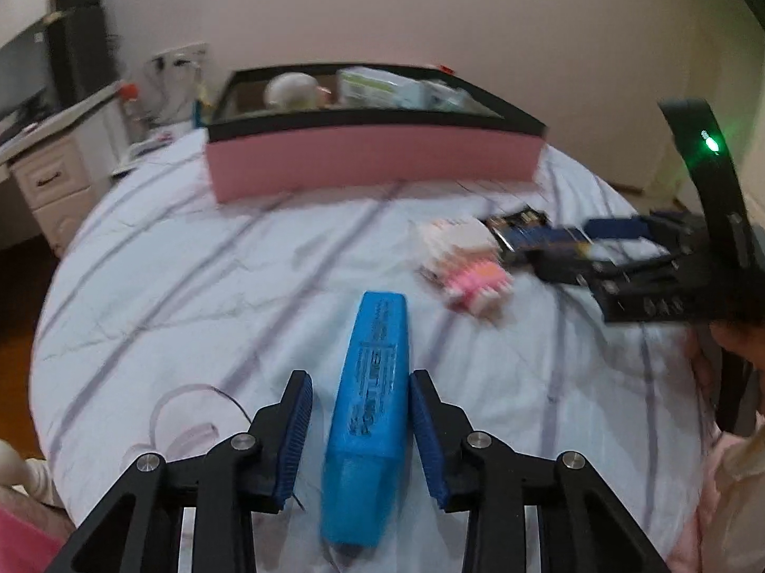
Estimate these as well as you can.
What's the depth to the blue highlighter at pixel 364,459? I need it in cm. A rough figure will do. about 9 centimetres
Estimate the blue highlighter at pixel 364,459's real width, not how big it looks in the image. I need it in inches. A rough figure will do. about 1 inch
